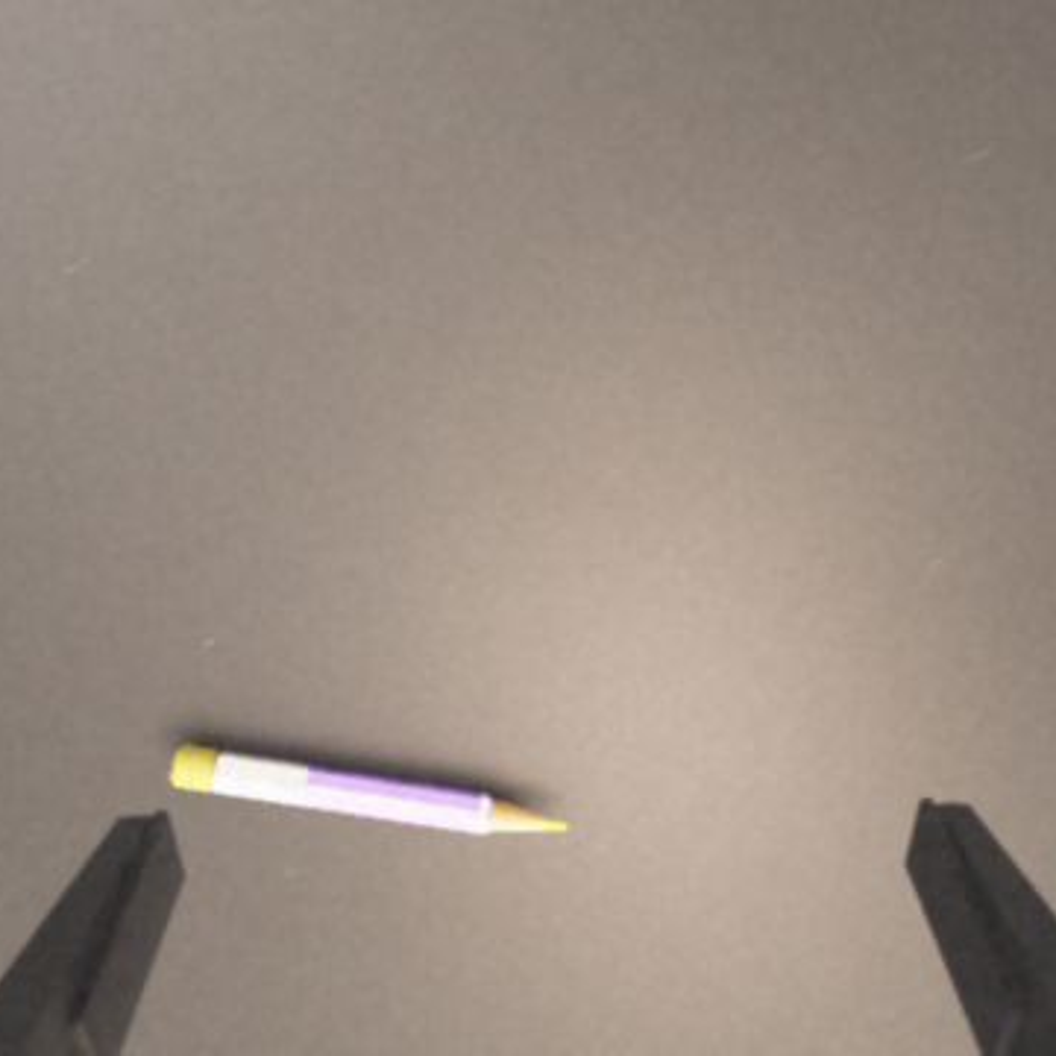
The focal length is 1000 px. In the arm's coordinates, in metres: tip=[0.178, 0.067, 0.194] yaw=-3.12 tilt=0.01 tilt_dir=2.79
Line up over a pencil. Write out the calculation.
Pencil: pixel (350, 793)
Where the gripper would land: (533, 475)
Offset right in the picture ≈ -0.046 m
Offset up in the picture ≈ -0.082 m
Picture right, in the arm's axes = (cos(yaw), sin(yaw)) = (cos(-3.12), sin(-3.12)) = (-1.000, -0.022)
Picture up, in the arm's axes = (-sin(yaw), cos(yaw)) = (0.022, -1.000)
Move = offset right · picture right + offset up · picture up = -0.046 · (-1.000, -0.022) + (-0.082) · (0.022, -1.000) = (0.044, 0.083) m
Goal = tip + move = (0.178, 0.067) + (0.044, 0.083) = (0.222, 0.150) m
Length of the move = √(0.044² + 0.083²) = 0.094 m
Already lined up (within 0.02 m)? 0.094 ≥ 0.02, so no
